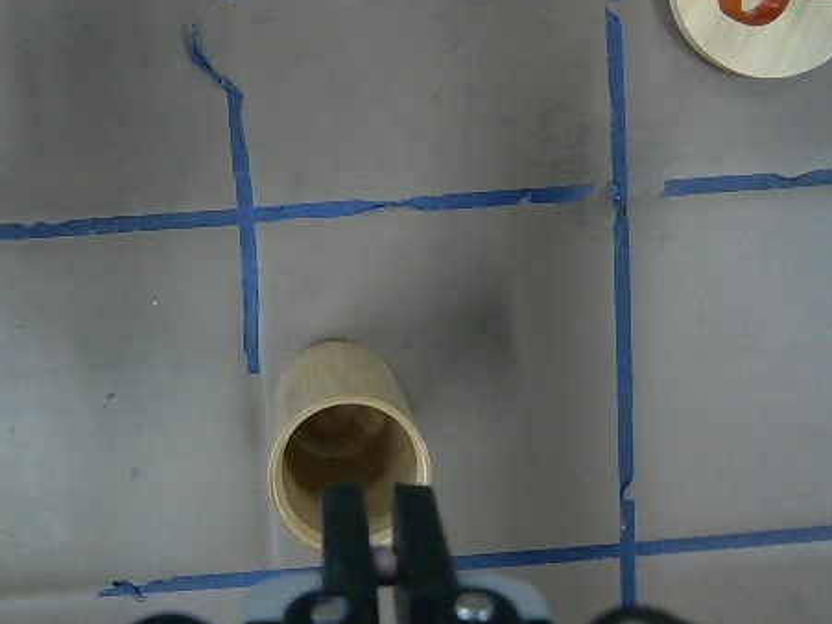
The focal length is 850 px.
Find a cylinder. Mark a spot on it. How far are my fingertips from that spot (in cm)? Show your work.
Where the fingertips would meet: pixel (378, 545), depth ≈ 16.0 cm
Cylinder: pixel (344, 429), depth ≈ 54.1 cm
Forward = object depth - fingertip depth = 54.1 - 16.0 = 38.1 cm
Right of the fingertips ≈ 0.4 cm
Down from the fingertips ≈ 7.0 cm
Distance = √(forward² + right² + down²) = √(38.1² + 0.4² + 7.0²) = 38.7 cm
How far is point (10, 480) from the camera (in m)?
0.55
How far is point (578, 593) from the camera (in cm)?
56.7
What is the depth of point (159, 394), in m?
0.55
